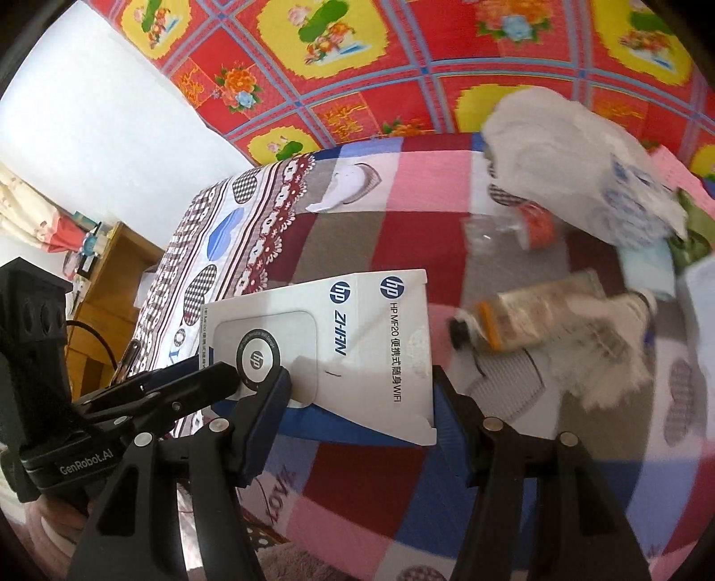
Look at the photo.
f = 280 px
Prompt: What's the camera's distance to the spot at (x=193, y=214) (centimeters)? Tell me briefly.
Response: The camera is separated from the spot at (x=193, y=214) by 43.0 cm.

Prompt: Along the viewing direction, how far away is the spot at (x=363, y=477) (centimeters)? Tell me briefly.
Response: In this image, the depth of the spot at (x=363, y=477) is roughly 15.1 cm.

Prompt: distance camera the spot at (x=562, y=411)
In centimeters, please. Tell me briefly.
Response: The spot at (x=562, y=411) sits 11.6 cm from the camera.

